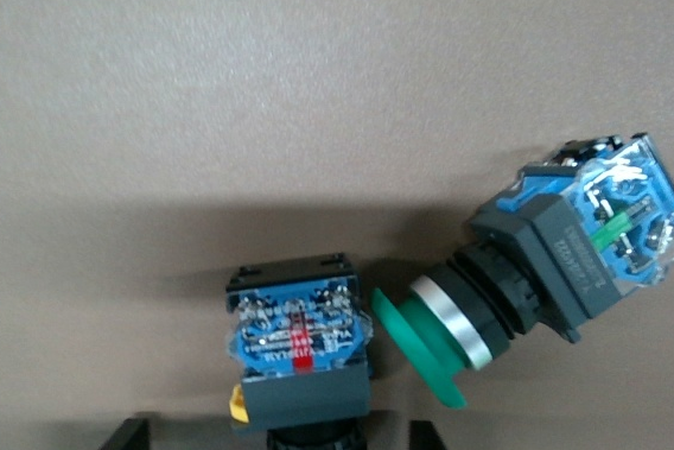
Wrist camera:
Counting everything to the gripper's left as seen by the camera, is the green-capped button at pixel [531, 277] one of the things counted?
No.
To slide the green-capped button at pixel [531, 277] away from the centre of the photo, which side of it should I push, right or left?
Left.
